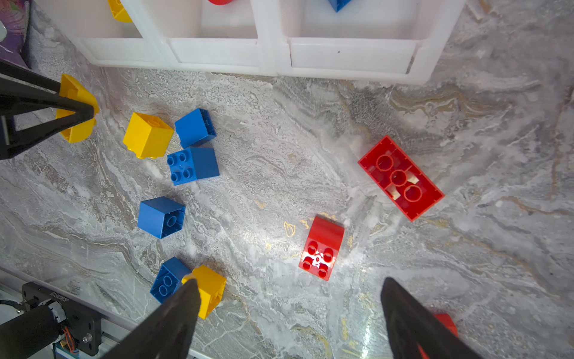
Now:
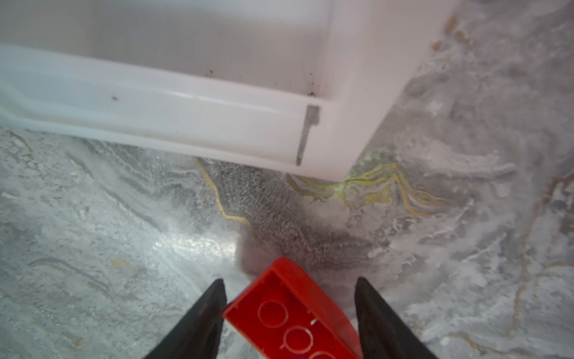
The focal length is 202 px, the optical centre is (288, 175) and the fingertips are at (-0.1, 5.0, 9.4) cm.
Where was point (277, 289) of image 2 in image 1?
[388, 148]
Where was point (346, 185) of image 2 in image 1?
[426, 102]
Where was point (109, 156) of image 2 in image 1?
[294, 98]
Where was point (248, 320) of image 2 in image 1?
[371, 166]
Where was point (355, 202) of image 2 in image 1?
[431, 112]
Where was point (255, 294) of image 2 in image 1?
[376, 150]
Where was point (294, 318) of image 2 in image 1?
[396, 166]
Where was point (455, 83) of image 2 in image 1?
[492, 38]
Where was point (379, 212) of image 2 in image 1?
[447, 117]
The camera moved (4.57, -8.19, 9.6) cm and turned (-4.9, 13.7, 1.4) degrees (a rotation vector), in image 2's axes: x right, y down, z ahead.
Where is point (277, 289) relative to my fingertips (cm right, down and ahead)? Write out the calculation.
In image 1: (388, 148)
Lens distortion: small
With the camera's turn undone = (388, 148) rotated by (4.9, -13.7, -1.4) degrees = (333, 131)
Shift in y = 131 − 289 = -158 px
Pixels from centre = 131 − 175 = -44 px
Depth = (focal length × move down − pixels from centre × move ahead) ÷ shift = (202 × (-8.19) − (-44) × 9.6) ÷ (-158) = (-1654.38 − (-422.4)) ÷ (-158) = -1231.98 ÷ (-158) = 7.8 cm
Right of the camera ≈ -0.4 cm
Down from the camera ≈ 4.1 cm
From the fingertips = (right, down, depth) − fingertips = (-0.4, 4.1, 7.8) − (-0.1, 5.0, 9.4) = (-0.3, -0.9, -1.6) cm
Would closing now pinch that exact spot? maybe
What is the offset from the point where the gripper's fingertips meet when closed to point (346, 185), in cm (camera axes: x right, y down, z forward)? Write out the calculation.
In image 1: (426, 102)
Lens distortion: small, but non-square pixels can throw off triangulation
Depth by eye ≈ 9.7 cm
Right of the camera = (x − centre x) × depth ÷ focal length = (346 − 288) × 9.7 ÷ 202 = 2.8 cm
Down from the camera = (y − centre y) × depth ÷ focal length = (185 − 175) × 9.7 ÷ 202 = 0.5 cm
From the fingertips = (right, down, depth) − fingertips = (2.8, 0.5, 9.7) − (-0.1, 5.0, 9.4) = (2.9, -4.5, 0.3) cm
Would closing now pinch that exact spot? no
